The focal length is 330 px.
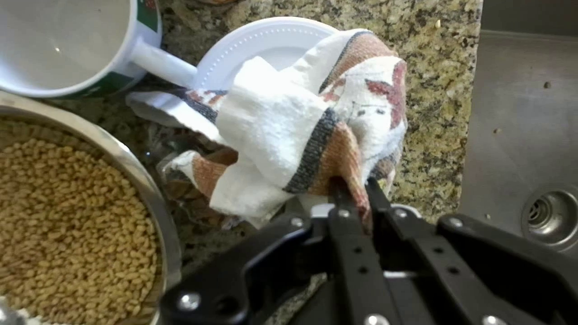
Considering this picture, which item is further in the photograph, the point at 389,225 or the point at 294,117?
the point at 294,117

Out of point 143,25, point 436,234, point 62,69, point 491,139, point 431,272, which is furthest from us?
point 491,139

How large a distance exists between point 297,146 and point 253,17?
0.19m

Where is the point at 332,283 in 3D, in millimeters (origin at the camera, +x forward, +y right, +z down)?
(93, 11, 34)

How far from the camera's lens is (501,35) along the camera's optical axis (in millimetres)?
473

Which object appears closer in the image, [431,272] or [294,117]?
[431,272]

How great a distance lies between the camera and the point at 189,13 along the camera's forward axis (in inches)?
11.28

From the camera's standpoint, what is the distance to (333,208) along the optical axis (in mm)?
132

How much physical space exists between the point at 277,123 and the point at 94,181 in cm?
21.2

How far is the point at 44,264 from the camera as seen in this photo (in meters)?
0.29

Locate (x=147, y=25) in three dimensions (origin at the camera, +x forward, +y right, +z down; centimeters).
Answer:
(22.3, -9.7, -9.3)

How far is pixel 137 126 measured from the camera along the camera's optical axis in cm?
29.5

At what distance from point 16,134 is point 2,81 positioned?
0.252 ft

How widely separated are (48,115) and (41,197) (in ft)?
0.32

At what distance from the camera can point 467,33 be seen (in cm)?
31.1

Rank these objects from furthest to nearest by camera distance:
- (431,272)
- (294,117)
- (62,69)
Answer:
(62,69) → (294,117) → (431,272)

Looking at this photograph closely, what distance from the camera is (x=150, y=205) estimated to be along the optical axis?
233 mm

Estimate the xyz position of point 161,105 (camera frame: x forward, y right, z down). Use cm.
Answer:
(23.2, -9.1, -4.0)

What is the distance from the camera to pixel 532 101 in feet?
1.63

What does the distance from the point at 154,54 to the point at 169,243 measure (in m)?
0.13

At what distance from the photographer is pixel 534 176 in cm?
52.2

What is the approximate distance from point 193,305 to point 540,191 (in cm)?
61.2

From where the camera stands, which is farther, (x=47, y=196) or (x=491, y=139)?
(x=491, y=139)
